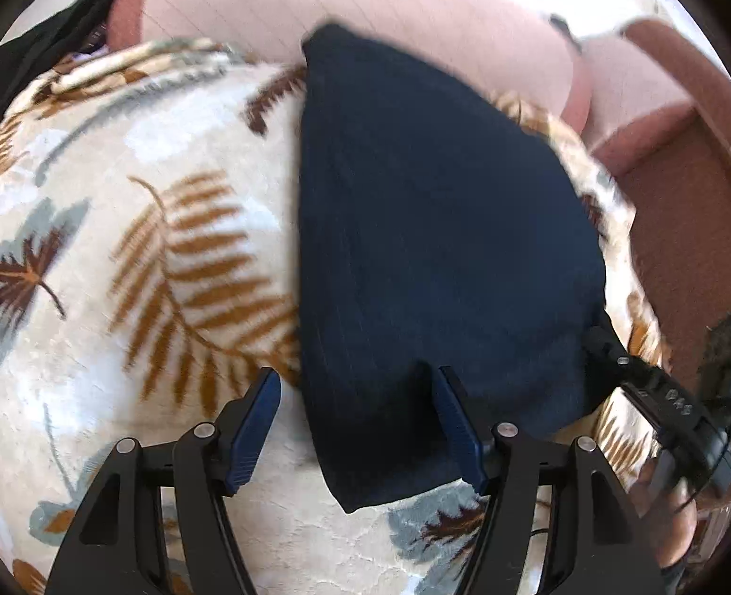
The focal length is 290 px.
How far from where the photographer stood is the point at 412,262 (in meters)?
0.15

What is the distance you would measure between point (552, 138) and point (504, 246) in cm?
29.7

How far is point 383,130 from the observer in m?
0.17

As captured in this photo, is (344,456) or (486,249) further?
(486,249)

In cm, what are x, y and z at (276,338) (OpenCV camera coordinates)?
(-4.6, 2.1, 14.6)

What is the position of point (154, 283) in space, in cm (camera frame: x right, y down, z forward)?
(-12.0, -0.8, 13.5)

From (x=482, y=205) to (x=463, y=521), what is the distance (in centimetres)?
19.8

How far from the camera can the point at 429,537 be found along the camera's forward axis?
12.8cm

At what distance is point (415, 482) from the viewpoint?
0.12m

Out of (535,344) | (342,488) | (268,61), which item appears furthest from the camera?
(268,61)

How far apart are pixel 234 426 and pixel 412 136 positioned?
19.1 cm

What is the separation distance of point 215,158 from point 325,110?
8.6 cm

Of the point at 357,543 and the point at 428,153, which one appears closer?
the point at 357,543

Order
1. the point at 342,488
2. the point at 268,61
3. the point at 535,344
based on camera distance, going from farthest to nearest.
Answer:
1. the point at 268,61
2. the point at 535,344
3. the point at 342,488

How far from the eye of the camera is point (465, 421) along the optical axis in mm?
84

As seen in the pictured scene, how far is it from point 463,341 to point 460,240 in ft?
0.18

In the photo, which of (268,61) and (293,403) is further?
(268,61)

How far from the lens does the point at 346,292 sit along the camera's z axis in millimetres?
140

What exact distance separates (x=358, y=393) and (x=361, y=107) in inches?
7.36

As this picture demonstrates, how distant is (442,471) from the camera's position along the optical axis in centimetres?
12.1

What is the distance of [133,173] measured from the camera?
149mm

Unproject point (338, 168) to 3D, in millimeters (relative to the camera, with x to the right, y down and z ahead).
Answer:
(-16, -77, 162)

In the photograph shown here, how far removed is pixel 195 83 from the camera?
19.8 centimetres
